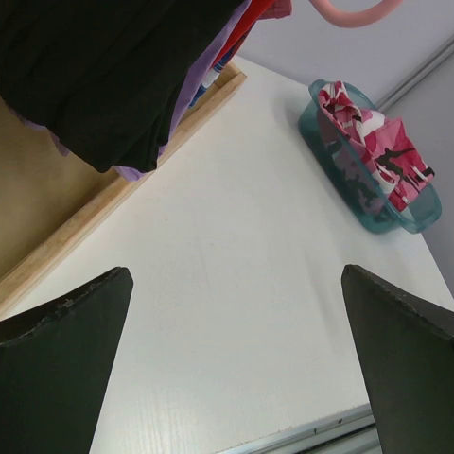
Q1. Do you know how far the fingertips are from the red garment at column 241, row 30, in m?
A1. 0.175 m

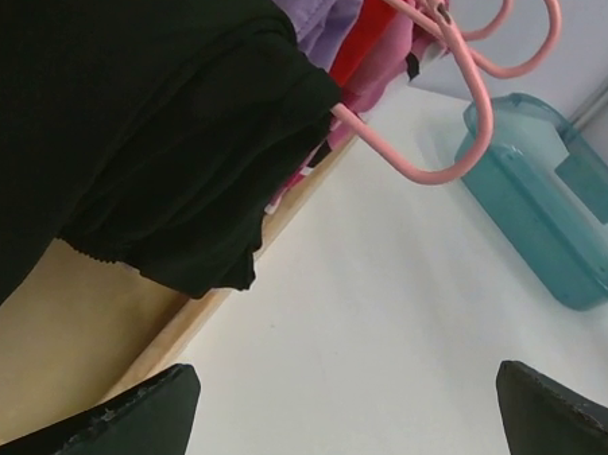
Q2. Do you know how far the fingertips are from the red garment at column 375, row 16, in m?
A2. 0.170 m

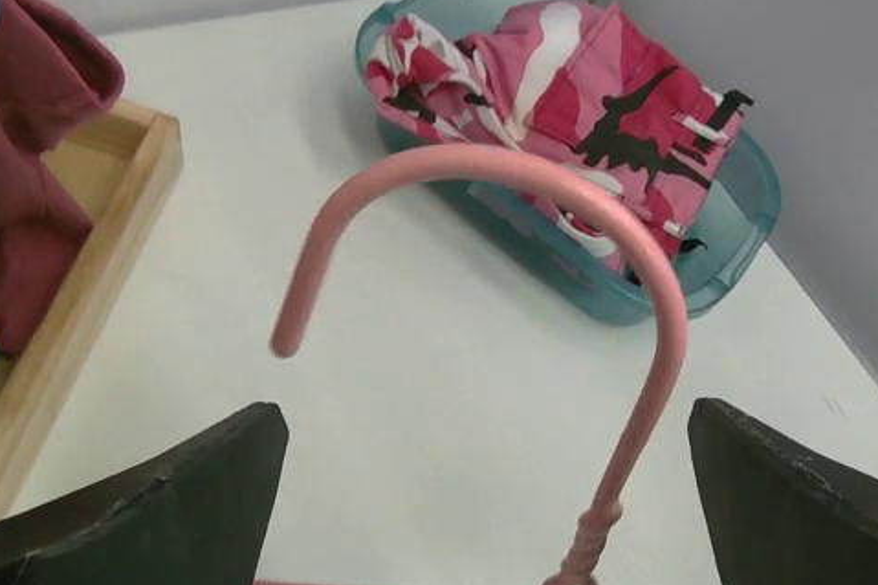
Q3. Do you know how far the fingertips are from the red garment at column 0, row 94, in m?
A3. 0.298 m

